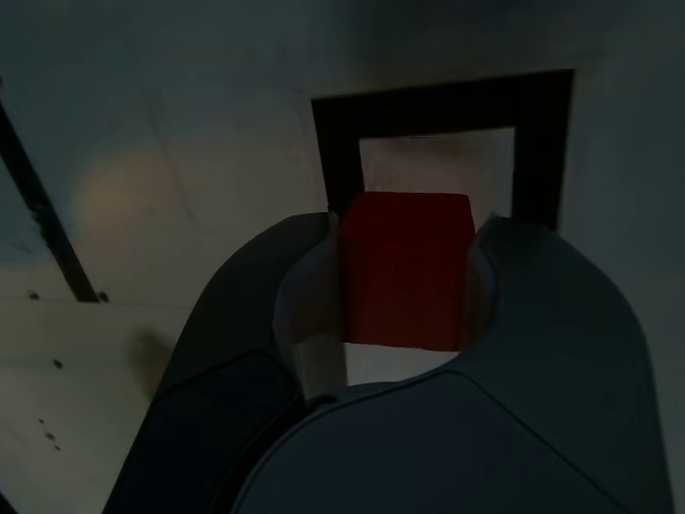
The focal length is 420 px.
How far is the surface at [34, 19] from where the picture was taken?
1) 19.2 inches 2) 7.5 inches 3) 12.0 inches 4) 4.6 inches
2) 7.5 inches
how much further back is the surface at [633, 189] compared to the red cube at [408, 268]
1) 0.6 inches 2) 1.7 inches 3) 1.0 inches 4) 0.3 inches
2) 1.7 inches
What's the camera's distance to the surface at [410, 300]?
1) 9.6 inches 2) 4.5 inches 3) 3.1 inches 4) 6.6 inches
2) 4.5 inches
